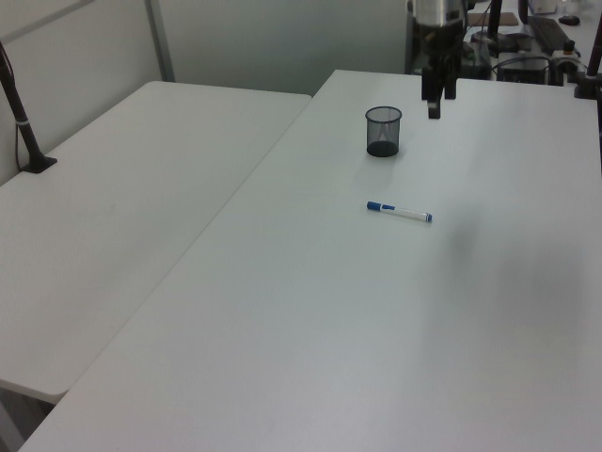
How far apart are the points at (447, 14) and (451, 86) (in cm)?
18.0
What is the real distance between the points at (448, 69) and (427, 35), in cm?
7.4
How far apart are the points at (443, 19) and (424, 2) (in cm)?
4.3
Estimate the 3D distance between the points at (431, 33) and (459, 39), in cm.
5.2
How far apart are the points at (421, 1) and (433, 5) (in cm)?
2.2
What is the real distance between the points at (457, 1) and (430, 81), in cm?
13.7
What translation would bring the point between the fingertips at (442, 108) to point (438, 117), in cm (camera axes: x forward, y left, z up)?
-4.1, 1.7, -2.4
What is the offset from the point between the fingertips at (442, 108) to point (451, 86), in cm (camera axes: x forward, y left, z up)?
1.3, -2.0, 4.7
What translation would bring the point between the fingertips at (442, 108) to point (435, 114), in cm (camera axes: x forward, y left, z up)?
-4.8, 2.4, -2.0
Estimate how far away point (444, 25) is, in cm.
98.9
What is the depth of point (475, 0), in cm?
86.2
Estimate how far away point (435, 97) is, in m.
1.026
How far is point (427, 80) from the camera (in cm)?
101.7
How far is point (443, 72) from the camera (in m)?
1.040
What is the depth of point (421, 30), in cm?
101.5
